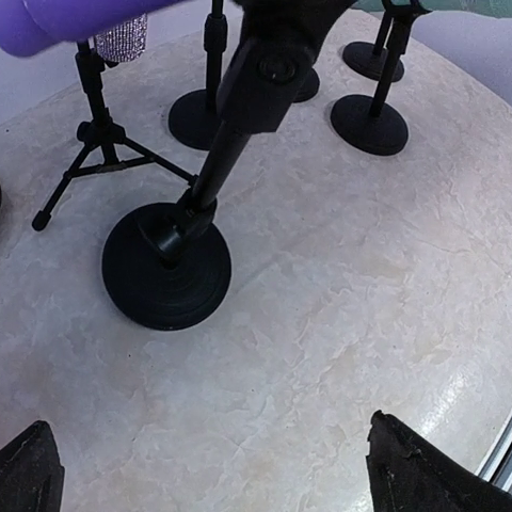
> How should I move — left/right, up/down — so the gripper aims at the purple mic?
1: left 51mm, down 108mm 2: left 51mm, up 108mm 3: right 51mm, down 108mm 4: right 51mm, up 108mm
2
> I'd like the distance from the camera to the purple mic.
1: 413mm 2: 82mm 3: 241mm 4: 141mm
2
